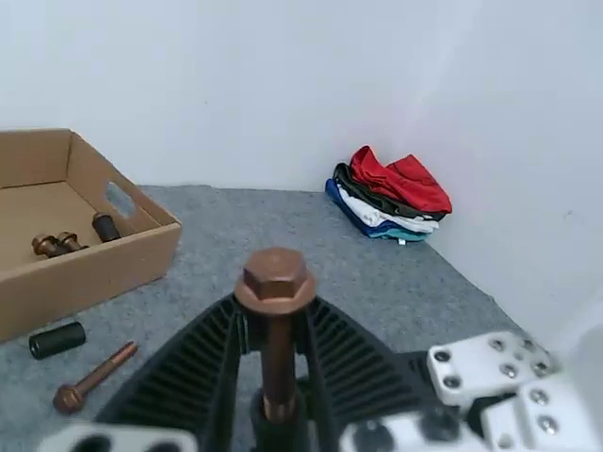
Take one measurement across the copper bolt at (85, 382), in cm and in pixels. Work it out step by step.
Real size ≈ 6.0 cm
Edges: (58, 410), (118, 350)
Size in the image = √((118 - 58)² + (410 - 350)²) = 85 px
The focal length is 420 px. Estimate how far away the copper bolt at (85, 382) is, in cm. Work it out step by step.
Distance from the camera = focal length · real size / size in the image = 420 · 6.0 / 85 = 29.6 cm
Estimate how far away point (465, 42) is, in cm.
69.9
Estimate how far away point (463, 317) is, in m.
0.613
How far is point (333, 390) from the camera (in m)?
0.084
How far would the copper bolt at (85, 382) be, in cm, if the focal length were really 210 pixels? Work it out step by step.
Distance from the camera = focal length · real size / size in the image = 210 · 6.0 / 85 = 14.8 cm
